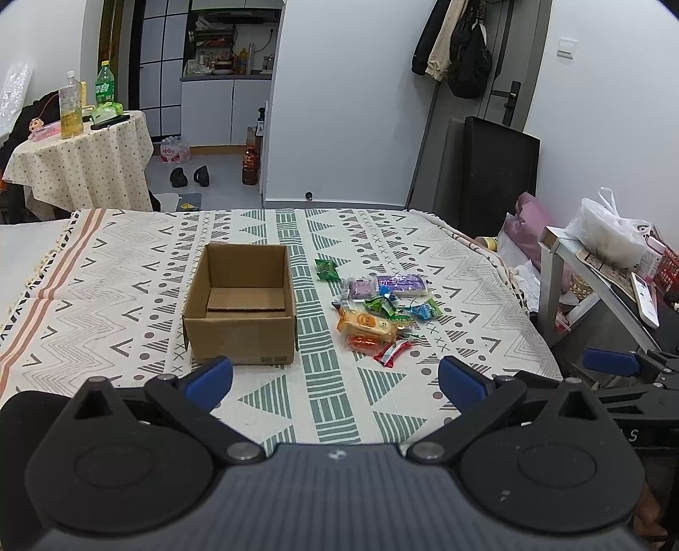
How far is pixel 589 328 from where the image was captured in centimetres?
77.5

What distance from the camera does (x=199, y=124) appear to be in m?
2.44

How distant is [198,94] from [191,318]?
2706 millimetres

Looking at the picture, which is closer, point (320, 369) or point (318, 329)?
point (320, 369)

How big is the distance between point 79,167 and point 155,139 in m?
2.69

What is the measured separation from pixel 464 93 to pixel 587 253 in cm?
117.3

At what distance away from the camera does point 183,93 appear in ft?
7.21

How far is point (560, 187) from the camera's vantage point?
2.858ft

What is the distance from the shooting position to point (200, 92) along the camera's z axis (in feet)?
7.36

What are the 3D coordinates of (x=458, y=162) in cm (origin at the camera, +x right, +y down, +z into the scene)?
(40.0, -39.3, 92.6)

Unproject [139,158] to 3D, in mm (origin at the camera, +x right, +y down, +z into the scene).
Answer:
(-713, -451, 925)

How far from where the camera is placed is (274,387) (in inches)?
17.06

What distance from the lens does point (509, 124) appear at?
1073 mm

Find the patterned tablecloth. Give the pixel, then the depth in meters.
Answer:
[340, 394], 0.442 meters

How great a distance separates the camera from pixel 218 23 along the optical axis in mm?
2142

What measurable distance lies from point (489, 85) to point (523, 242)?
90.4 centimetres

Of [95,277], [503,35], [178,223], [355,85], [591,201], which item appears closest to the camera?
[591,201]

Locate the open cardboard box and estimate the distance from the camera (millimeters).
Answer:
(242, 305), 555 millimeters

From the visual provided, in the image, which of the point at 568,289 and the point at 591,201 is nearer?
the point at 591,201
